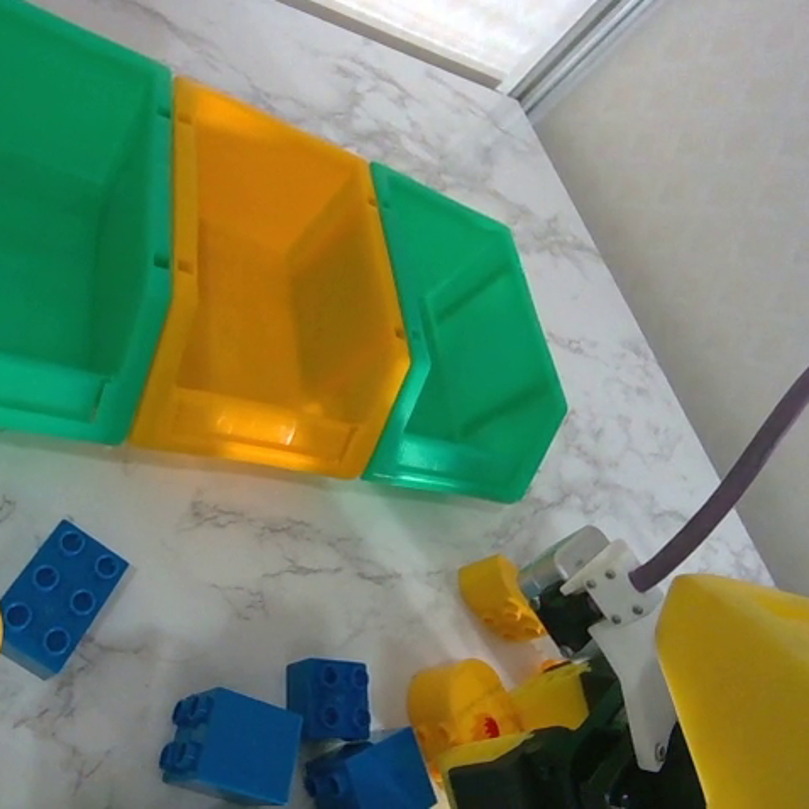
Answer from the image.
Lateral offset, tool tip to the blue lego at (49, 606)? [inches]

Estimate: 3.9 inches to the left.

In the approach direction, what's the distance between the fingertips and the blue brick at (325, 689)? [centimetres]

Estimated 11.6 centimetres.

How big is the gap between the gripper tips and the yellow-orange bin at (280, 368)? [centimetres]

28.6 centimetres, roughly.

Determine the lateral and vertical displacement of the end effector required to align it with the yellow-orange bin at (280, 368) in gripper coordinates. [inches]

It's 1.1 inches to the left and 3.8 inches down.

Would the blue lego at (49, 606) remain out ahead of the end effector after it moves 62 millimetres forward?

Yes.

